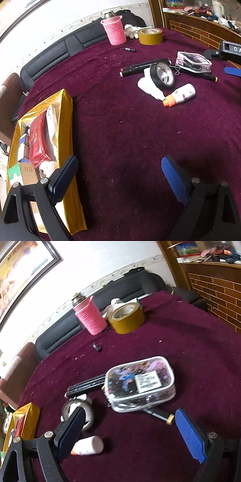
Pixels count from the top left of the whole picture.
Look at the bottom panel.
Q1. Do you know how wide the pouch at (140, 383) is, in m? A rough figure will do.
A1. Approximately 0.10 metres.

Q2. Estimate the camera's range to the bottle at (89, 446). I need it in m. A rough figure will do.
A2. That's 0.15 metres.

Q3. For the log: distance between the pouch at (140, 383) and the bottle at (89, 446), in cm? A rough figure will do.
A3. Estimated: 12 centimetres.

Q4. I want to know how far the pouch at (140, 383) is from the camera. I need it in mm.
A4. About 171 millimetres from the camera.

